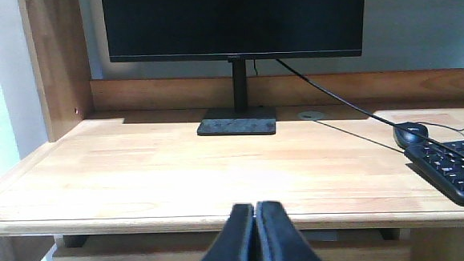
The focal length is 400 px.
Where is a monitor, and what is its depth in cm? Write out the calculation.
Location: (233, 5)
Endpoints: (107, 43), (361, 43)
Apparent size = 361 - 107 = 254 px
True size ≈ 56.0 cm
Distance from the camera = focal length * true size / apparent size = 400 * 56.0 / 254 = 88.2 cm
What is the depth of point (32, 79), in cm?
81.7
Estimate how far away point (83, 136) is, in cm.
86.5
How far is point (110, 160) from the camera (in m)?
0.751
